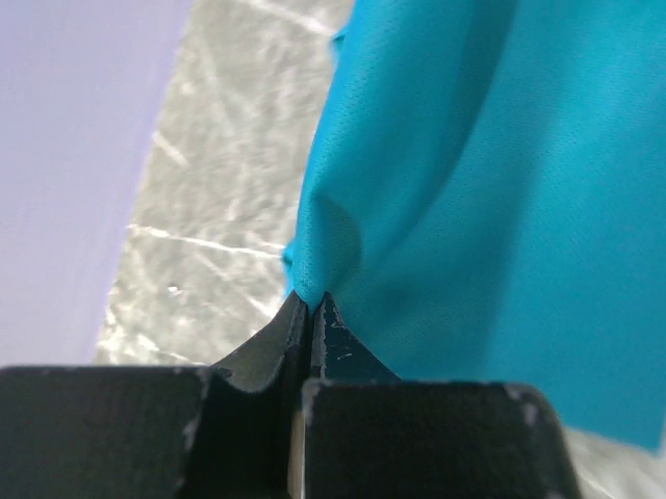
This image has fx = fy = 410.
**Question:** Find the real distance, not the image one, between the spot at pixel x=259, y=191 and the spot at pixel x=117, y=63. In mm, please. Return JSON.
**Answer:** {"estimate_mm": 176}

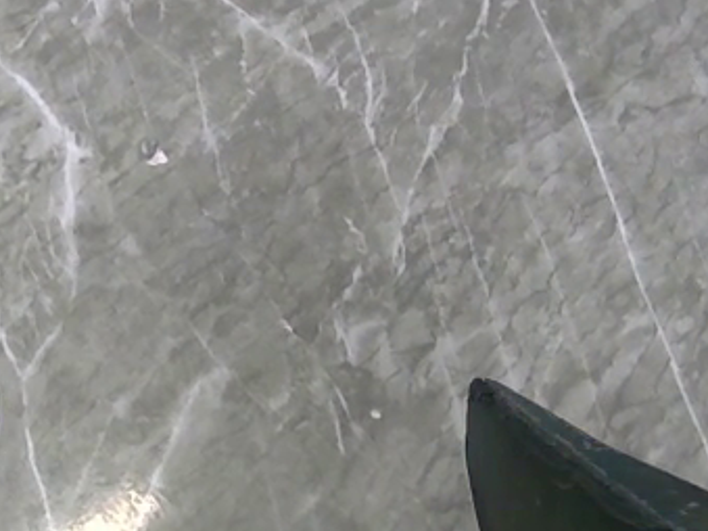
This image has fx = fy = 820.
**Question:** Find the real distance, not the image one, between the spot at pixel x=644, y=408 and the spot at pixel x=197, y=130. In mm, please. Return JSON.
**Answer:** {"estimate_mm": 244}

